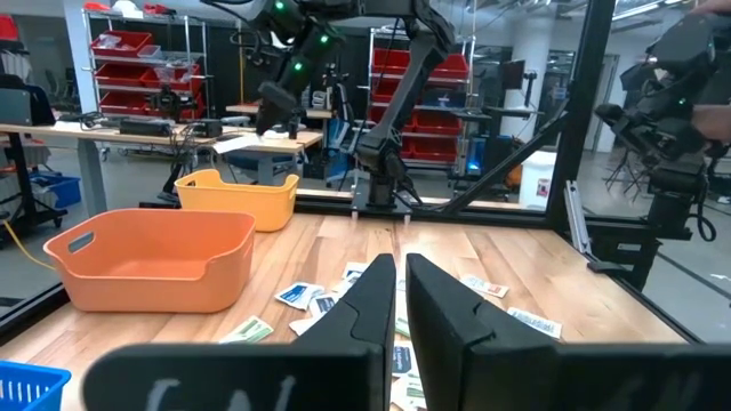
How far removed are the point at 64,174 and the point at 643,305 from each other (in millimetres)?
4244

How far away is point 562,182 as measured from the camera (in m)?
0.735

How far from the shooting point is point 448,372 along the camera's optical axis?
6.9 cm

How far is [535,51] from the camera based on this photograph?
416.3 centimetres

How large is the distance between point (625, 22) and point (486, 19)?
195.4 cm

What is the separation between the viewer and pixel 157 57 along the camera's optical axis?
4357mm

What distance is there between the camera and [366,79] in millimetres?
4484

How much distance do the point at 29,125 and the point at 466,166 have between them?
12.531 ft

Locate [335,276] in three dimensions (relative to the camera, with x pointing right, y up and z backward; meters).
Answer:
(-0.047, -0.095, -0.519)

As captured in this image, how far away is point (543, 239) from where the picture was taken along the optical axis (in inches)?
28.15

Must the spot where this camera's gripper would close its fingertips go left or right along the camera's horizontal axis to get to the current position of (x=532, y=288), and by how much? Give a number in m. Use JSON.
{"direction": "right", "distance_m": 0.223}

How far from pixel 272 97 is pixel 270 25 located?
0.362 ft

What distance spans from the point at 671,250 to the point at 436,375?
3793mm

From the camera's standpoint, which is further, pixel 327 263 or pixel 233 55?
pixel 233 55

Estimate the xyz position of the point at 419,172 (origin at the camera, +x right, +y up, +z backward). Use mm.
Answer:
(620, 436, -4490)

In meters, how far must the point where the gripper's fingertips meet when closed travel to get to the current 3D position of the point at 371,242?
0.536

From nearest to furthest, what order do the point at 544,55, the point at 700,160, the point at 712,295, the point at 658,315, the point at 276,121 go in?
the point at 658,315
the point at 276,121
the point at 700,160
the point at 712,295
the point at 544,55

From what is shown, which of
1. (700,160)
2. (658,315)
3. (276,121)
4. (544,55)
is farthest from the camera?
(544,55)

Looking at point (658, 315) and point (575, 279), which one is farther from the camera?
point (575, 279)

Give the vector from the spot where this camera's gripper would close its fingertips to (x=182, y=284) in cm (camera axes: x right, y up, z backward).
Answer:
(-20.9, -6.2, -28.2)

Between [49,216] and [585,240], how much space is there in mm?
3316

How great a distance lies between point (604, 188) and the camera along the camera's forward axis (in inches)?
163.70

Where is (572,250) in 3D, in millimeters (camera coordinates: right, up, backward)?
(371, -76, -667)

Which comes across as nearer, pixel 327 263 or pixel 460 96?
pixel 327 263

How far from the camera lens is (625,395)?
3.4 centimetres

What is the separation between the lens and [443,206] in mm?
766

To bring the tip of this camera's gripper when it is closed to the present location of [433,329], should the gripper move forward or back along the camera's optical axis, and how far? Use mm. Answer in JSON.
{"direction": "back", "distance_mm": 33}
